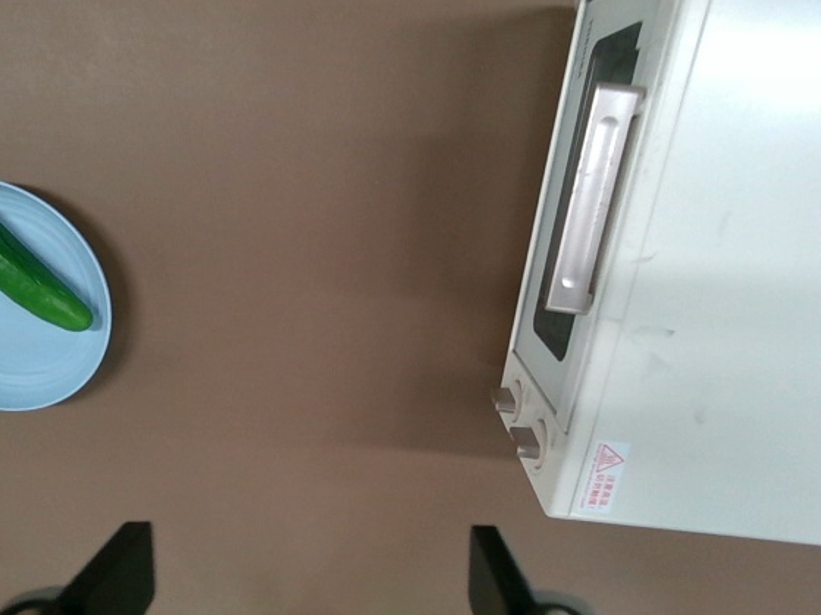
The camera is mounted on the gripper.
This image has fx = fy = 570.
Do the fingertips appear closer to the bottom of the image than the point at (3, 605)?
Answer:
no
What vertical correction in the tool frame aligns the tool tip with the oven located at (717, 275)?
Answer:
up by 0.065 m
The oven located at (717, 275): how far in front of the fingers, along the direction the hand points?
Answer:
0.182 m
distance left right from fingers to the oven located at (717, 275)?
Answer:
right by 0.218 m
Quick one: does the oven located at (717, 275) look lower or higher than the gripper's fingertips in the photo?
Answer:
higher
